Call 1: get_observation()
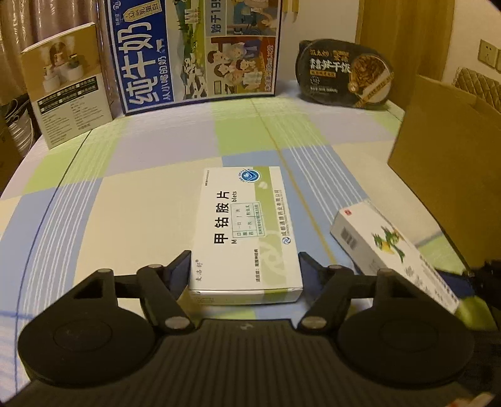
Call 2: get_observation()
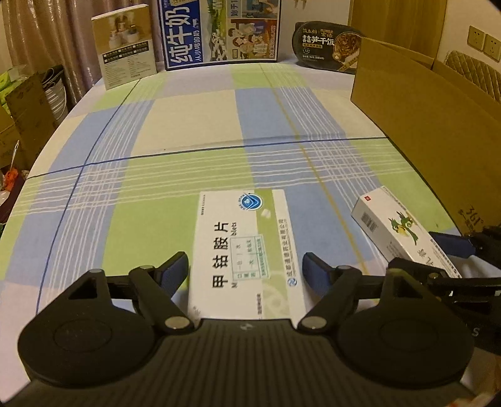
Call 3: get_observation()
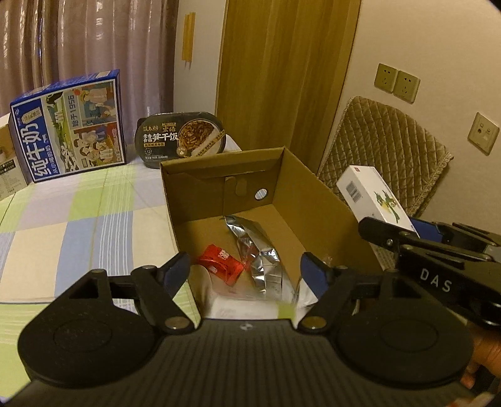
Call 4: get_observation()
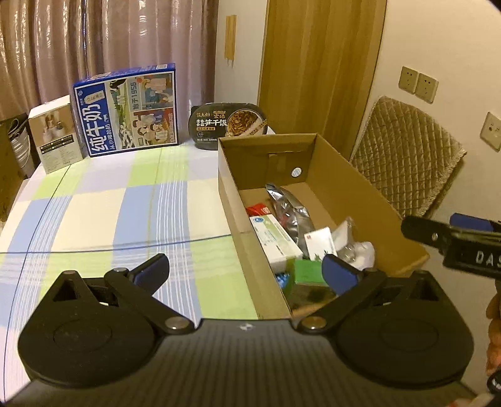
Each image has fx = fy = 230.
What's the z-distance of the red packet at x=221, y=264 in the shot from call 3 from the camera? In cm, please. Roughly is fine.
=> around 33cm
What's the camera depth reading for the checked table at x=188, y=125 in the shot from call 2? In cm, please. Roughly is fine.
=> around 31cm
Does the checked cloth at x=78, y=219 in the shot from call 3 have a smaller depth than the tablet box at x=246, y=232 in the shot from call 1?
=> nope
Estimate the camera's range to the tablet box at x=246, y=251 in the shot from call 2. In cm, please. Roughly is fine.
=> around 14cm
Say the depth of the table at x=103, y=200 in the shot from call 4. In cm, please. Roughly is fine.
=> around 45cm
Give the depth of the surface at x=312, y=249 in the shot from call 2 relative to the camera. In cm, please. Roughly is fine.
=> around 18cm
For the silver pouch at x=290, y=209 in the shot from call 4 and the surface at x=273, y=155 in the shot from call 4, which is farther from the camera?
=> the surface at x=273, y=155 in the shot from call 4
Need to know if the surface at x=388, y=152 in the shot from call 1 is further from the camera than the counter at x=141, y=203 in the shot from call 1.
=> yep
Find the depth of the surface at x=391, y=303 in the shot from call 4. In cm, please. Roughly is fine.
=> around 6cm
